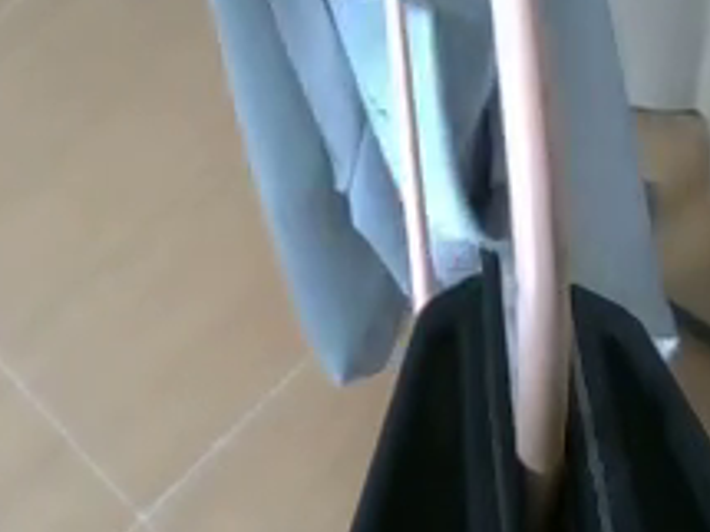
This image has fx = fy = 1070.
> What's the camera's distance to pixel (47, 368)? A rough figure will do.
I'd estimate 136cm.
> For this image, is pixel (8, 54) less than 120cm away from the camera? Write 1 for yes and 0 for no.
0
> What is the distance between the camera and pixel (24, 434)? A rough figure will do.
Approximately 132cm.
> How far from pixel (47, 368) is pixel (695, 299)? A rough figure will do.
It's about 78cm.
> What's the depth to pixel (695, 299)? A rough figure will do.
Roughly 117cm.
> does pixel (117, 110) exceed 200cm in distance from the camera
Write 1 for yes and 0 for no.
0
